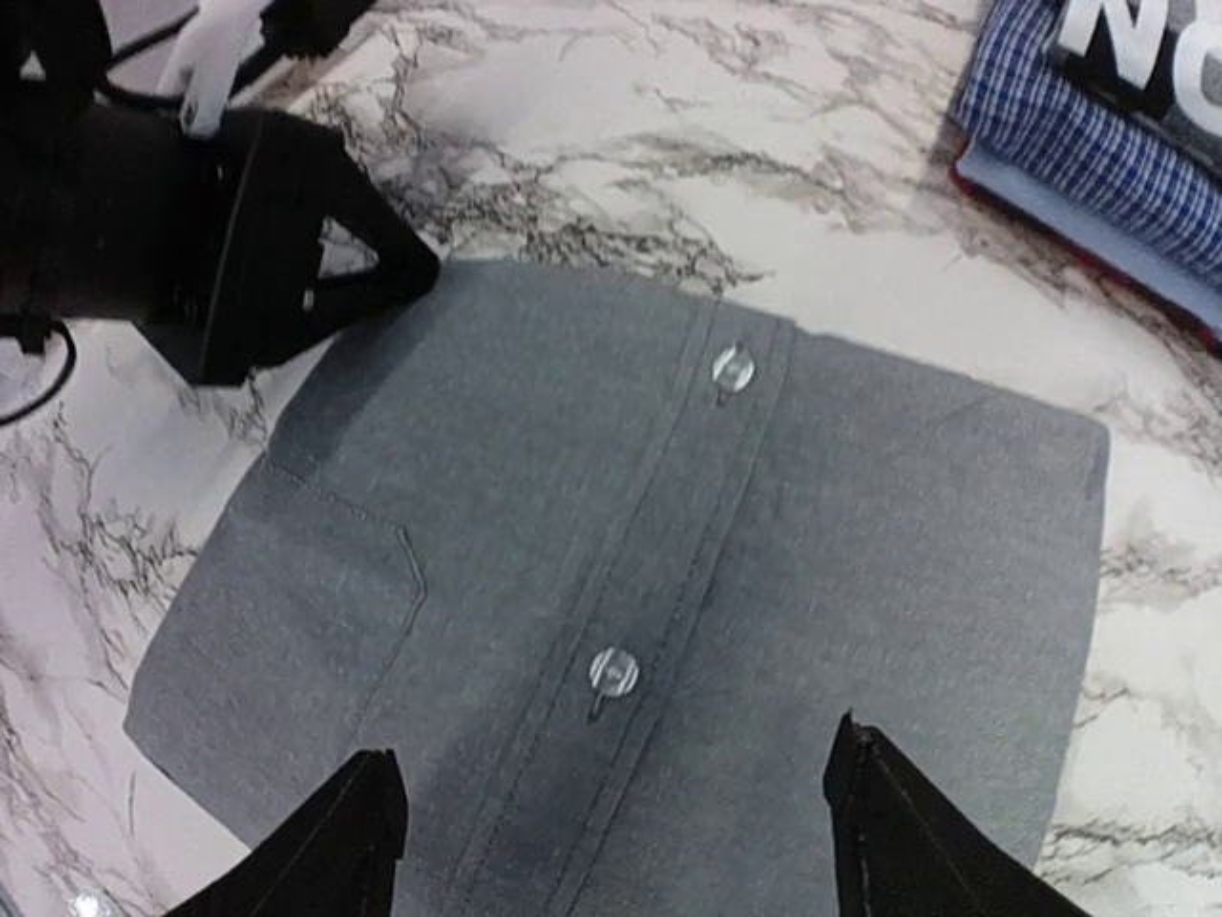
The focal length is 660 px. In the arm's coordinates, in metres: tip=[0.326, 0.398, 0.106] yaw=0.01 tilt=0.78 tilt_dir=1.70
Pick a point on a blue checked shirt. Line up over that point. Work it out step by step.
Blue checked shirt: pixel (1020, 109)
Going straight down, the gripper lands at: (634, 738)
Offset right in the image ≈ 0.133 m
Offset up in the image ≈ 0.170 m
Image right, in the arm's axes = (cos(yaw), sin(yaw)) = (cos(0.01), sin(0.01)) = (1.000, 0.010)
Image up, in the arm's axes = (-sin(yaw), cos(yaw)) = (-0.010, 1.000)
Move = offset right · image right + offset up · image up = 0.133 · (1.000, 0.010) + 0.170 · (-0.010, 1.000) = (0.131, 0.171) m
Target = tip + move = (0.326, 0.398) + (0.131, 0.171) = (0.457, 0.569) m
Length of the move = √(0.131² + 0.171²) = 0.215 m
Lined up already (within 0.02 m)? 0.215 ≥ 0.02, so no
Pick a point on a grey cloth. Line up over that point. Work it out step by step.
Grey cloth: pixel (510, 486)
Going straight down, the gripper lands at: (634, 738)
Offset right in the image ≈ -0.034 m
Offset up in the image ≈ 0.071 m
Image right, in the arm's axes = (cos(yaw), sin(yaw)) = (cos(0.01), sin(0.01)) = (1.000, 0.010)
Image up, in the arm's axes = (-sin(yaw), cos(yaw)) = (-0.010, 1.000)
Move = offset right · image right + offset up · image up = -0.034 · (1.000, 0.010) + 0.071 · (-0.010, 1.000) = (-0.035, 0.071) m
Target = tip + move = (0.326, 0.398) + (-0.035, 0.071) = (0.291, 0.469) m
Length of the move = √((-0.035)² + 0.071²) = 0.079 m
Lined up already (within 0.02 m)? 0.079 ≥ 0.02, so no
